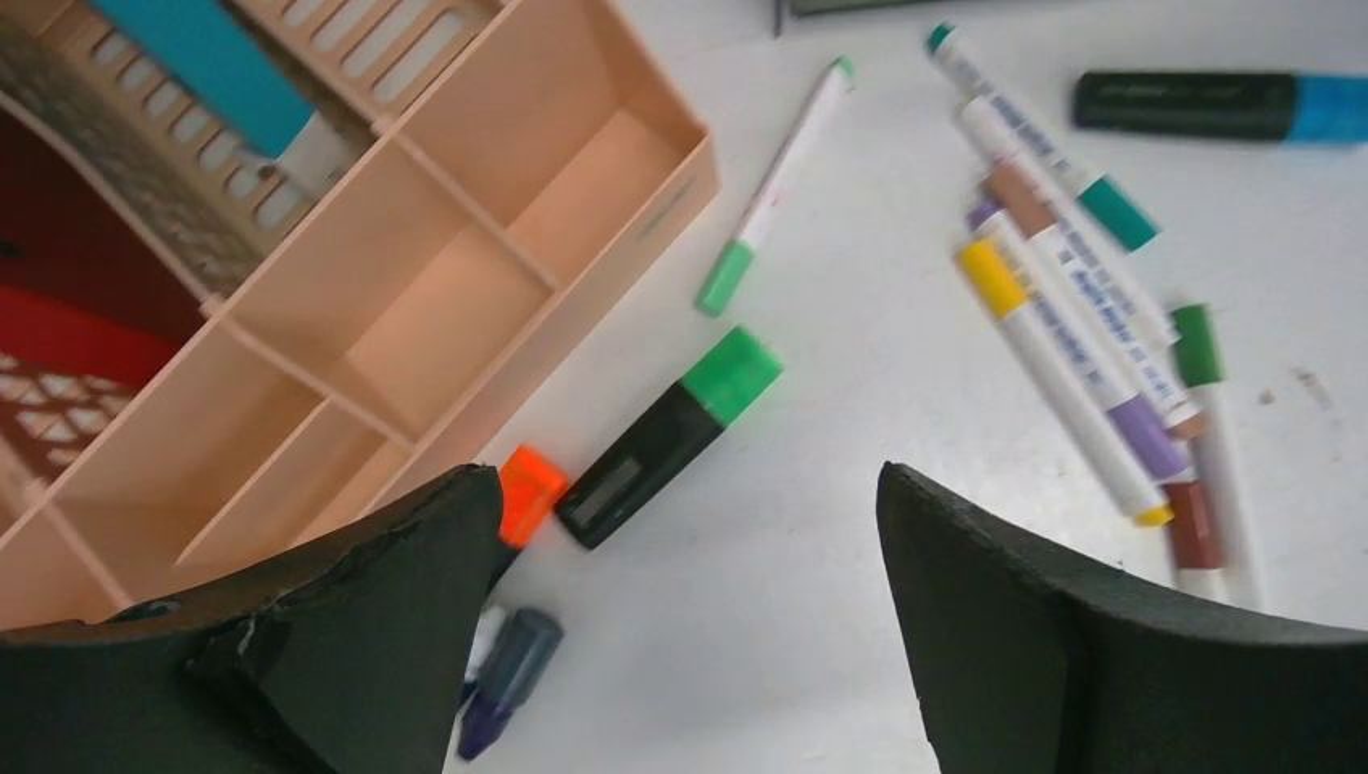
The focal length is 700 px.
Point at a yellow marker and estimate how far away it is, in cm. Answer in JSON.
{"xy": [1099, 442], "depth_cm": 25.1}
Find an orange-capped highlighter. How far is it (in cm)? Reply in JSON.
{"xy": [534, 482], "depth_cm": 27.1}
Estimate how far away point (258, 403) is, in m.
0.252
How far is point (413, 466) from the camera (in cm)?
25.6
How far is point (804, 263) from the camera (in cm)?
28.4
